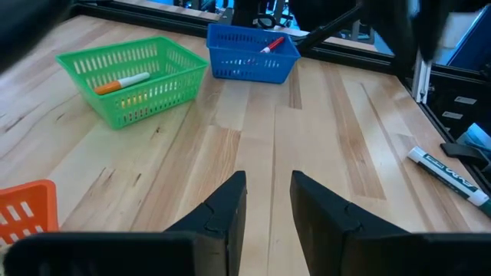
What's the along-axis gap between the gripper tips and the green bin located at [96, 66]?
Answer: 24.4cm.
Am I supposed to move up or down in my camera frame to point at the orange bin located at [28, 199]?
Answer: Down.
If I wanted my jaws lined up with the green bin located at [96, 66], how far would I slide sideways?
Answer: 21.1cm left.
Along the approach vector, what's the offset from the TCP to the orange bin located at [28, 199]?
Answer: 4.7cm.
